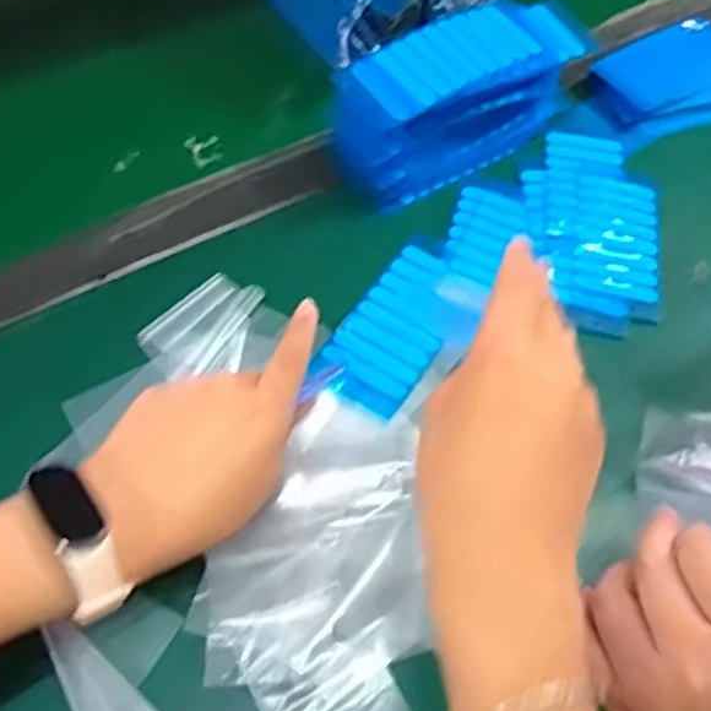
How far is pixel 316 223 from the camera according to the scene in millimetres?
515

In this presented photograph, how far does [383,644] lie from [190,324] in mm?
198

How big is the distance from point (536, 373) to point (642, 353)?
0.619 ft

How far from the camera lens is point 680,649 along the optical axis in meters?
0.32

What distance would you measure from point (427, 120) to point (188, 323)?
178 millimetres

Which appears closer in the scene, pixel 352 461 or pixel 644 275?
pixel 352 461

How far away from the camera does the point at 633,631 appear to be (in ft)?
1.12

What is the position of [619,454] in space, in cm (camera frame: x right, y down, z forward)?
(14.3, 5.2, 44.4)

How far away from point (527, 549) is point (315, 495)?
152 millimetres

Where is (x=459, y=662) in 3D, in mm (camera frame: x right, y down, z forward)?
(37, 103, 291)

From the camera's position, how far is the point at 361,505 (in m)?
0.42

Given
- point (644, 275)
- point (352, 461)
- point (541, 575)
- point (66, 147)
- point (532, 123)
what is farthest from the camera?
point (66, 147)

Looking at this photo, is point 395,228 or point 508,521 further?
point 395,228

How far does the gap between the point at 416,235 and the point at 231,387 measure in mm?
171

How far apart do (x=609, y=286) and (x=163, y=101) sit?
0.40 m

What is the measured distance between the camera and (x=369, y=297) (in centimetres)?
48.4

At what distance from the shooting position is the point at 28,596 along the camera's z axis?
0.33 metres

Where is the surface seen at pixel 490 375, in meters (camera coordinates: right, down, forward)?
(0.051, 0.007, 0.308)

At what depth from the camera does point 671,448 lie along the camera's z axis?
0.44 metres

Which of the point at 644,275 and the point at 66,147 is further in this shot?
the point at 66,147

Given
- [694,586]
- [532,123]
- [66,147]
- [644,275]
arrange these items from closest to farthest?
[694,586] < [644,275] < [532,123] < [66,147]

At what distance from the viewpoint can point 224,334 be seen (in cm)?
46.7

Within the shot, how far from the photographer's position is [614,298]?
19.19 inches
